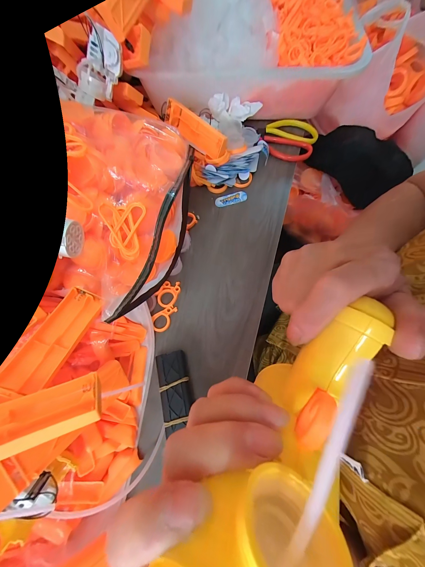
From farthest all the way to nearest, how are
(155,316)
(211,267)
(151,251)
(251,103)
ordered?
(251,103) > (211,267) > (155,316) > (151,251)

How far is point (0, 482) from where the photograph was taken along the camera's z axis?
0.125m

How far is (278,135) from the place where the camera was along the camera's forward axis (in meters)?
0.367

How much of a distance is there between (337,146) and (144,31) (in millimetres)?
432

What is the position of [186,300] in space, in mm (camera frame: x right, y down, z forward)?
(-34, 22, 277)

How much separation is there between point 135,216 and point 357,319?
0.216 metres

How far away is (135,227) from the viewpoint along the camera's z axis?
0.740ft

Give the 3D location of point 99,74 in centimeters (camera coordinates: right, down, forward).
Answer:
(-14.2, -26.3, 26.5)

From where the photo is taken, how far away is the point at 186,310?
272 mm

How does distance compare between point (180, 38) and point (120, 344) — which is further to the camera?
point (180, 38)

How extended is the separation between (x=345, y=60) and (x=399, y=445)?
1.572 feet

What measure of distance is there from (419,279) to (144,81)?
42.9 centimetres

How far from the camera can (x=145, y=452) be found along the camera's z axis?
0.220 m

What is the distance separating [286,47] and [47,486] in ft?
1.903

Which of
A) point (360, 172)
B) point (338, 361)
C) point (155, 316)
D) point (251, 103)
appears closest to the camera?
point (338, 361)

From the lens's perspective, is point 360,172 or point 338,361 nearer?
point 338,361

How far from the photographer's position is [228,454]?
80 millimetres

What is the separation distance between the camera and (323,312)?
0.353ft

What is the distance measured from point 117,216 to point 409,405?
0.280 m

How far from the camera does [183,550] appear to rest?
0.202 feet

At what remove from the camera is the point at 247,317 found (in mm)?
269

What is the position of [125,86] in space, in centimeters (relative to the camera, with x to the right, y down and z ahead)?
(-12.1, -27.2, 29.1)

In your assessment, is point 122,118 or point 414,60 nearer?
point 122,118
